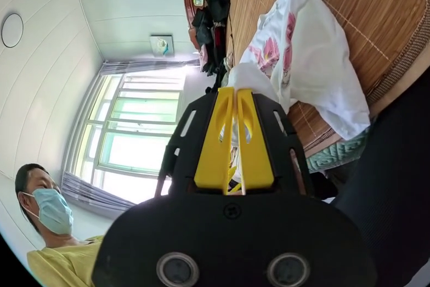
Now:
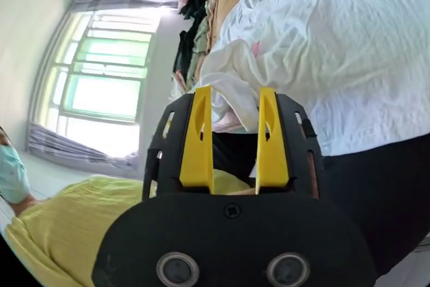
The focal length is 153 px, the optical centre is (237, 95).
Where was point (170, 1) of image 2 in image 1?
[192, 59]
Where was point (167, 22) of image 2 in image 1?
[191, 79]
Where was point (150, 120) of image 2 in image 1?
hidden
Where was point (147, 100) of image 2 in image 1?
hidden
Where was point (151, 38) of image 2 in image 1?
[179, 95]
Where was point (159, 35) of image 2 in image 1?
[186, 92]
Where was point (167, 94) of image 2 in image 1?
hidden
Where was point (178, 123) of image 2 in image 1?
moved
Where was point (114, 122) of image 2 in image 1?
[150, 176]
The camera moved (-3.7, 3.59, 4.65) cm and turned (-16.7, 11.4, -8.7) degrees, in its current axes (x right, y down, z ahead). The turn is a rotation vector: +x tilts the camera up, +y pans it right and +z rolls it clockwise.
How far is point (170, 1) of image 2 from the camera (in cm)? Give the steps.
Match in image 1: (192, 59)
Lens distortion: too large to triangulate
Depth ≈ 239.7 cm
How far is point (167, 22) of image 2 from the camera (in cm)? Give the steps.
Match in image 1: (191, 79)
Lens distortion: too large to triangulate
Depth ≈ 237.3 cm
